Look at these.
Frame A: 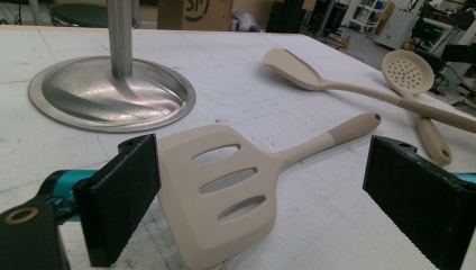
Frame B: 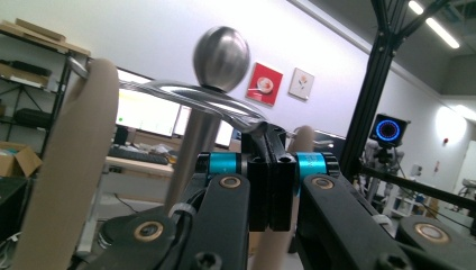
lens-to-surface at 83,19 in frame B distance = 95.7 inches.
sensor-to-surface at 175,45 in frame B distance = 110.1 inches.
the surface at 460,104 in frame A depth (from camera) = 105.1 inches.
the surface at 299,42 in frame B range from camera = 135.8 inches.
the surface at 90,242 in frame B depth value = 60.1 inches.
